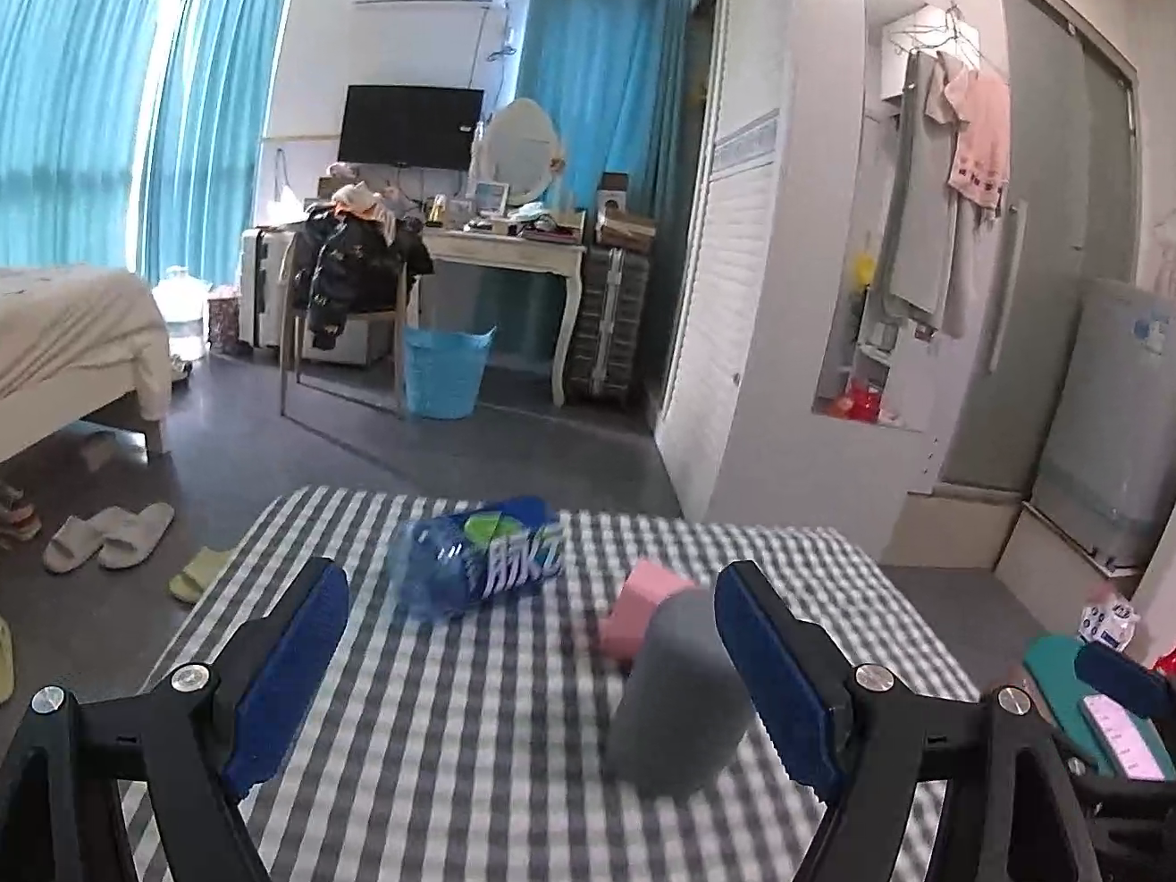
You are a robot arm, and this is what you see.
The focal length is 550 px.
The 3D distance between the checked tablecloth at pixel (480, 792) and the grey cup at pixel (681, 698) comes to 4 inches.
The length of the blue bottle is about 5 inches.
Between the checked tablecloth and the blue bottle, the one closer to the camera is the checked tablecloth.
